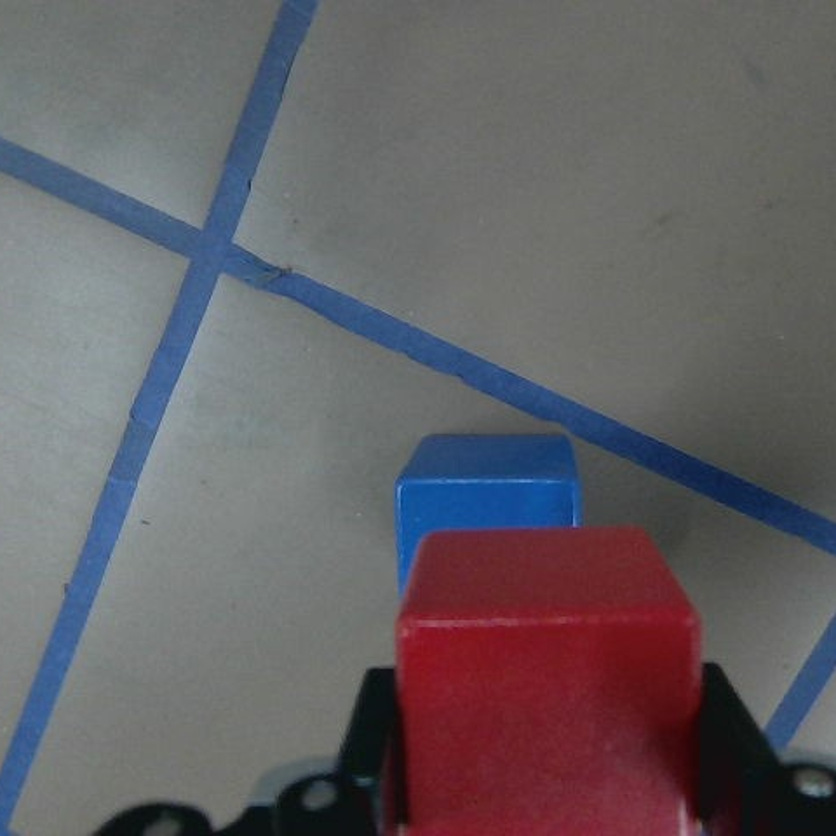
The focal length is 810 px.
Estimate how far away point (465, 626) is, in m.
0.131
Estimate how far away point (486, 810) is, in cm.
13.3
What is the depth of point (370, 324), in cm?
25.5
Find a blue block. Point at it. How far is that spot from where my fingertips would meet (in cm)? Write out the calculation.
Where the fingertips would meet: pixel (540, 709), depth: about 16.0 cm
Blue block: pixel (488, 500), depth: about 21.1 cm
Ahead = object depth - fingertip depth = 21.1 - 16.0 = 5.1 cm
Right of the fingertips: about -1.0 cm
Down from the fingertips: about -3.6 cm
Straight-line distance = sqrt(ahead^2 + right^2 + down^2) = sqrt(5.1^2 + (-1.0)^2 + (-3.6)^2) = 6.3 cm
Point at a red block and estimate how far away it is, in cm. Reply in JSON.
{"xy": [547, 664], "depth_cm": 13.1}
